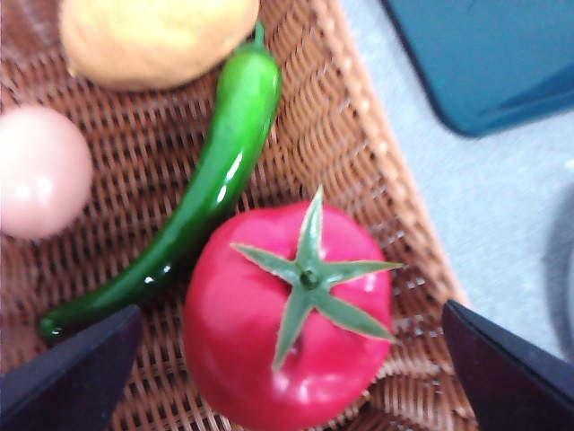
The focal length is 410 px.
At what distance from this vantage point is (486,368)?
0.322 ft

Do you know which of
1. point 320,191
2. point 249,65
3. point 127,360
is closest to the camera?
point 127,360

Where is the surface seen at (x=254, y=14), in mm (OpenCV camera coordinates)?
(-19, -99, 202)

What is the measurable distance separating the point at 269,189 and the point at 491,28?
19.5 centimetres

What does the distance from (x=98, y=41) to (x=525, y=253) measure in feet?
0.80

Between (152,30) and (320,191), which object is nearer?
(320,191)

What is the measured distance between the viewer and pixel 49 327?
172 millimetres

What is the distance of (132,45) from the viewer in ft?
0.56

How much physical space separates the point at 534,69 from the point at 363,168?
0.583 feet

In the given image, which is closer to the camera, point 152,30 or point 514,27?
point 152,30

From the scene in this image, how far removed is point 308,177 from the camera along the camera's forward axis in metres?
0.21

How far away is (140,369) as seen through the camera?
18.3 centimetres

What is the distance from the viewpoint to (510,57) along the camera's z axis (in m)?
0.27

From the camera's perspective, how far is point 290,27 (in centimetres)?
20.2

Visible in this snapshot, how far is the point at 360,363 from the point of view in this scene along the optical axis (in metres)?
0.13

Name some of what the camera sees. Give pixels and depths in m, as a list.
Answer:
- long green pepper [194,206]: 0.178 m
- shiny red round tomato [289,315]: 0.126 m
- pale pink fruit [41,171]: 0.165 m
- yellow round fruit [152,37]: 0.171 m

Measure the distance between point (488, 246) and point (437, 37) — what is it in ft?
0.46

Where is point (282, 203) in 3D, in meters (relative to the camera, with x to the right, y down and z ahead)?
(-0.006, -0.007, 0.215)
